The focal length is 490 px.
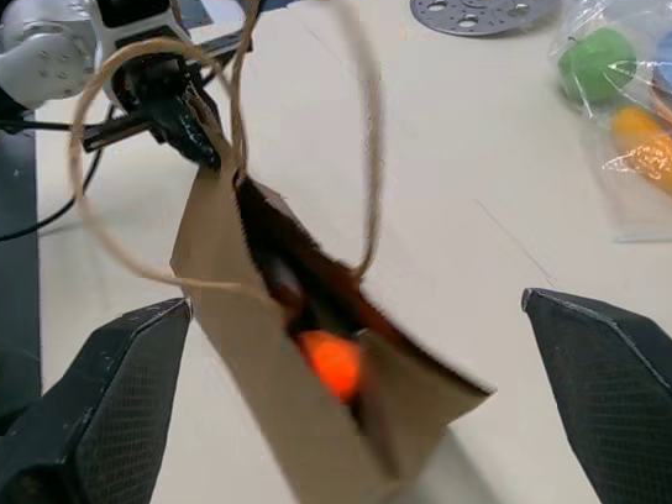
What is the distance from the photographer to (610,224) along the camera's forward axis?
0.434 metres

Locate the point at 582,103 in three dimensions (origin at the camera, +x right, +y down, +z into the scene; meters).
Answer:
(0.264, -0.160, 0.532)

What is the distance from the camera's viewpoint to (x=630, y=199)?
454 millimetres

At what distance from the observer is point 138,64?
0.929ft

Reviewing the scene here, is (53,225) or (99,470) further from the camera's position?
(53,225)

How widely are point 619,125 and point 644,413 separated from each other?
0.501 metres

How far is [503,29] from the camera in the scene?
660mm

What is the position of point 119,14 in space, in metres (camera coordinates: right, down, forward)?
(-0.123, -0.135, 0.271)

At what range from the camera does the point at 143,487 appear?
0.074 m

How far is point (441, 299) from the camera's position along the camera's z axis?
1.254 ft

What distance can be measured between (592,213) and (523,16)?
14.28 inches

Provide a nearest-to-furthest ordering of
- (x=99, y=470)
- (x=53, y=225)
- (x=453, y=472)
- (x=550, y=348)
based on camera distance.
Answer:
(x=99, y=470)
(x=550, y=348)
(x=453, y=472)
(x=53, y=225)

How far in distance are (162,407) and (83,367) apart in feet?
0.067

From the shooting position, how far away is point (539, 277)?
39.7cm

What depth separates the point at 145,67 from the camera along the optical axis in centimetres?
28.4

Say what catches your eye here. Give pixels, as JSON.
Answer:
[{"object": "orange plush toy", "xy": [331, 361]}]

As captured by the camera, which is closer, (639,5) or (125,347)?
(125,347)

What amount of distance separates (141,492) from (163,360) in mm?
21
